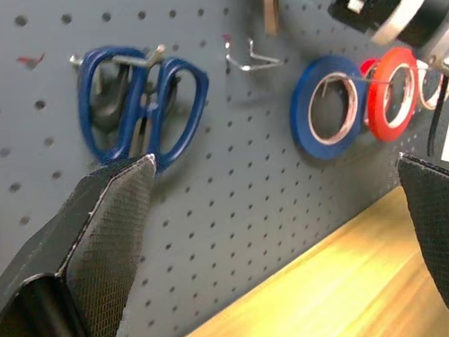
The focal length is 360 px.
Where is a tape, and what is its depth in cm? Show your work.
Position in the image: (327, 70)
Endpoints: (318, 158), (336, 56)
Apparent span = sqrt((336 - 318)^2 + (158 - 56)^2) = 104 px
Actual span: about 11.3 cm
Depth = focal length * actual span / apparent span = 360 * 11.3 / 104 = 39.1 cm
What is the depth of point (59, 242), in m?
0.063
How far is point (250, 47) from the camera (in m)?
0.307
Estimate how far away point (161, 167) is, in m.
0.239
